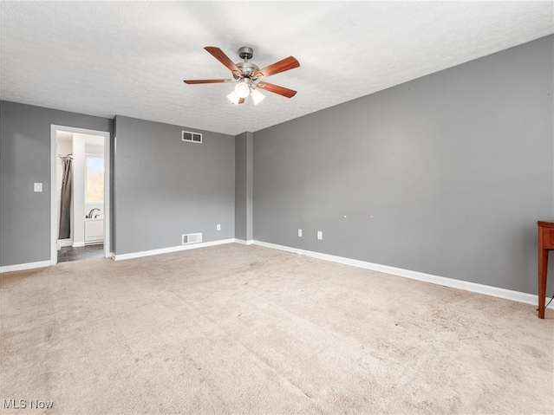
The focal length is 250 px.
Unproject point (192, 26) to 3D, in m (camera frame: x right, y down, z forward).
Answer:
(-0.69, -1.50, 2.07)

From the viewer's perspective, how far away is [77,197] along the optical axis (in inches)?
218

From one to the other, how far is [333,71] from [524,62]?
1.77m

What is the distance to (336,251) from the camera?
3964 millimetres

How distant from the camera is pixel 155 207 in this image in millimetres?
4644

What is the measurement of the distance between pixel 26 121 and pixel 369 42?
4.71 m

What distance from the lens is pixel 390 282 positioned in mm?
2983

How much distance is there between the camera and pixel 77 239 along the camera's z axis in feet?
18.1

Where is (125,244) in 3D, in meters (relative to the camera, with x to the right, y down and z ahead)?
(-2.58, 0.64, 4.27)

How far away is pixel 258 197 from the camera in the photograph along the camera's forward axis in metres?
5.34

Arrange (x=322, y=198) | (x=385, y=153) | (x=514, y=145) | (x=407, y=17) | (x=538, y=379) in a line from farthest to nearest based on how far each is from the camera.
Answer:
(x=322, y=198), (x=385, y=153), (x=514, y=145), (x=407, y=17), (x=538, y=379)

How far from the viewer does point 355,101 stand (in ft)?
12.1

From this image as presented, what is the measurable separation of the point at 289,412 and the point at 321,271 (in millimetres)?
2331

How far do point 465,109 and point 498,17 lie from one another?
2.89 ft

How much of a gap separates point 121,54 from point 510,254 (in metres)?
4.29

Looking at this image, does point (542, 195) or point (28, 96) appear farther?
point (28, 96)

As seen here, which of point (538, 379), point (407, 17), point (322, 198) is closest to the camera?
point (538, 379)

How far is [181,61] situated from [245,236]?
3.56 m

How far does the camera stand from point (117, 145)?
418cm

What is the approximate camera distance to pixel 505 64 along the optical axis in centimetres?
247

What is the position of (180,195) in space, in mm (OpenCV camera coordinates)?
(-1903, -239, 4961)

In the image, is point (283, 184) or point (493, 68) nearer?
point (493, 68)

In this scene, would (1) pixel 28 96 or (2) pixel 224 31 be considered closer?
(2) pixel 224 31
